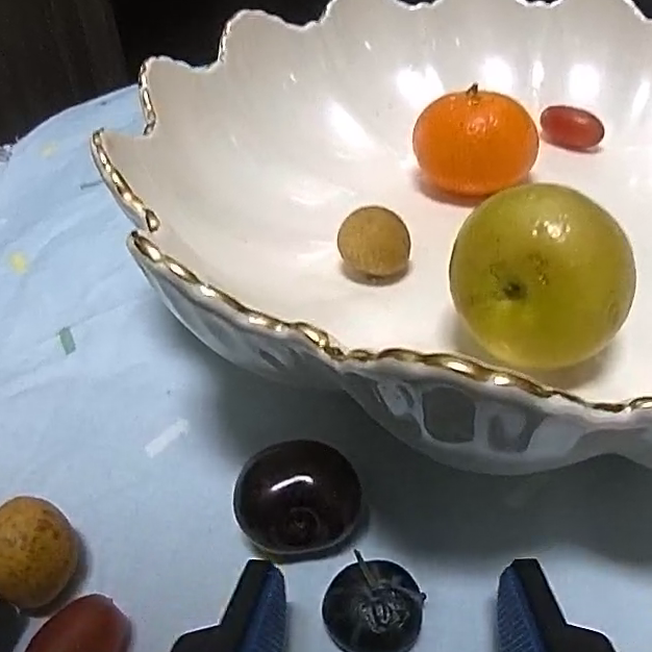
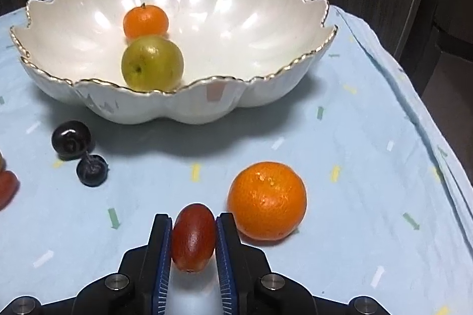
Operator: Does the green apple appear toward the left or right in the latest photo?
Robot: left
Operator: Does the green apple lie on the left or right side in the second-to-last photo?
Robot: right
